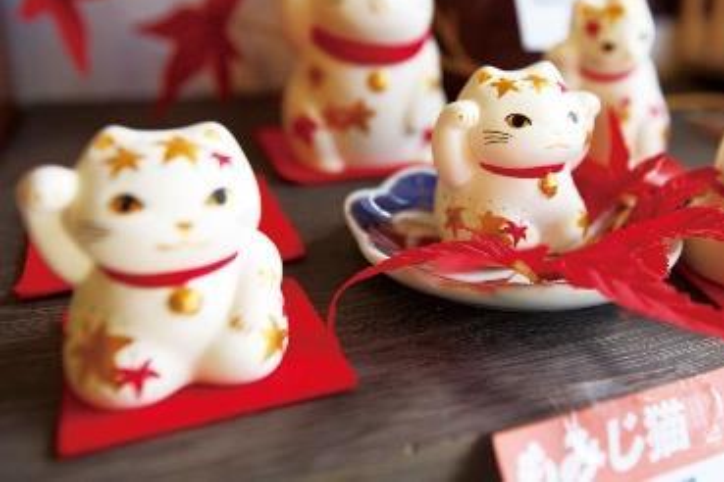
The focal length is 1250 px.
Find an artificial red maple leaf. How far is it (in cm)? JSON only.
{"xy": [199, 40], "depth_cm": 50.1}
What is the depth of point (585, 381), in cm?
31.8
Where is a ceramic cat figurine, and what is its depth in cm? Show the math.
Location: (159, 263)
Endpoints: (116, 126), (195, 381)
Size in pixels = sqrt((195 - 116)**2 + (381 - 126)**2) = 267 px
Actual size ~ 6.2 cm
Depth = focal length * actual size / size in pixels = 1250 * 6.2 / 267 = 29.0 cm
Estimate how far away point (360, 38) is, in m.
0.424
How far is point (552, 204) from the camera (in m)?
0.354
